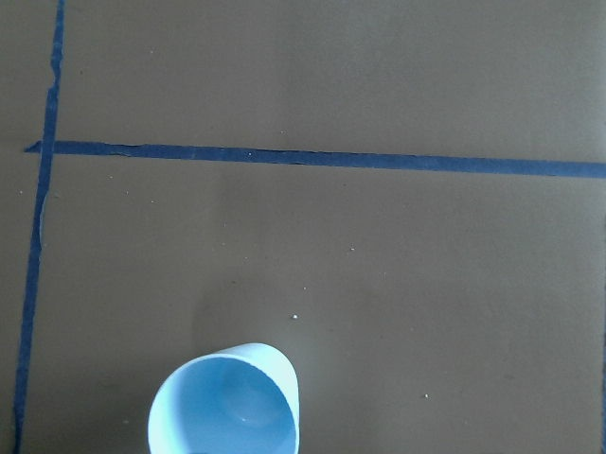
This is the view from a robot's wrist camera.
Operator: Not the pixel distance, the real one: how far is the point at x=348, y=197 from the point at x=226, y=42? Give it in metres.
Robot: Estimated: 0.146 metres.
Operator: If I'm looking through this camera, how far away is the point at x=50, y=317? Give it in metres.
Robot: Close to 0.320 metres.
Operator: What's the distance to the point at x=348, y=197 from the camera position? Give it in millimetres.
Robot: Roughly 305 millimetres.
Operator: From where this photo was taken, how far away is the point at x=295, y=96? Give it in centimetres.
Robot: Looks like 31.3 centimetres.
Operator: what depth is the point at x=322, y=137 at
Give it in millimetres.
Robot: I'd estimate 309 millimetres.
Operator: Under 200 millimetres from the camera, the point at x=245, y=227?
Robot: nope
